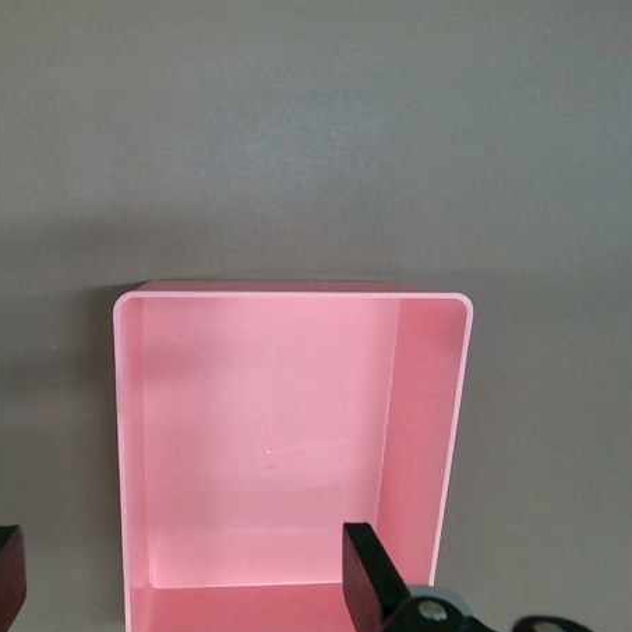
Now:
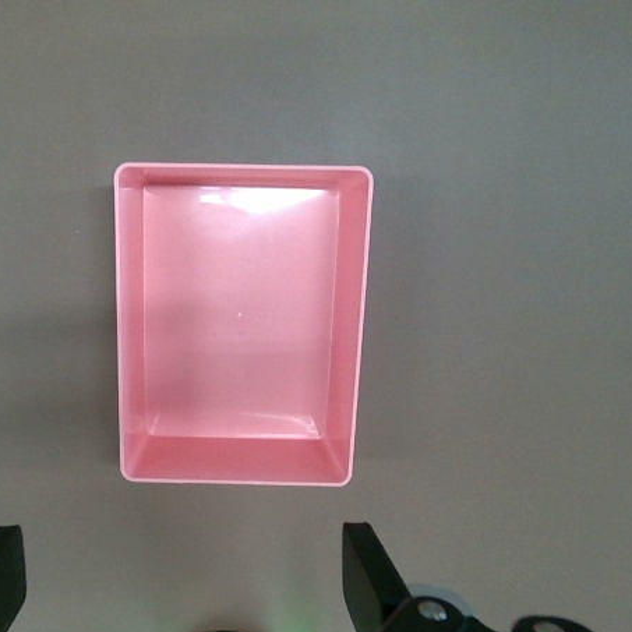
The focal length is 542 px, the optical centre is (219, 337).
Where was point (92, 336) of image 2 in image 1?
[77, 478]
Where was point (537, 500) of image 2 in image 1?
[611, 631]
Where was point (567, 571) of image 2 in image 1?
out of view
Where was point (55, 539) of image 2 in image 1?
out of view
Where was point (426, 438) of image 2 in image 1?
[488, 573]
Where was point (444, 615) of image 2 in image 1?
on the gripper
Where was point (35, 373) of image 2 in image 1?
[1, 524]
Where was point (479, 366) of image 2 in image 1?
[554, 491]
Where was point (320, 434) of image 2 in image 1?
hidden
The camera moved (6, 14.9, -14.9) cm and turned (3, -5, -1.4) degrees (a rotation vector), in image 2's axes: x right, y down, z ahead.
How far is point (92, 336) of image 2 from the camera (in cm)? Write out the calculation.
Same point in image 1: (77, 478)
Lens distortion: small
Without the rotation = (77, 478) rotated by (-3, 5, 1.4) degrees = (121, 503)
Shift in y = 503 - 336 = 167 px
Pixels from centre = 503 - 337 = 166 px
Depth = (focal length × move down - pixels from centre × move ahead) / shift = (542 × 14.9 - 166 × (-14.9)) / 167 = (8075.8 - (-2473.4)) / 167 = 10549.2 / 167 = 63.2 cm
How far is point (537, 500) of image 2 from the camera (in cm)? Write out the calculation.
Same point in image 1: (611, 631)
Lens distortion: small
Without the rotation = (611, 631) rotated by (-3, 5, 1.4) degrees = (694, 703)
Shift in y = 703 - 500 = 203 px
Pixels from centre = 703 - 337 = 366 px
Depth = (focal length × move down - pixels from centre × move ahead) / shift = (542 × 14.9 - 366 × (-14.9)) / 203 = (8075.8 - (-5453.4)) / 203 = 13529.2 / 203 = 66.6 cm
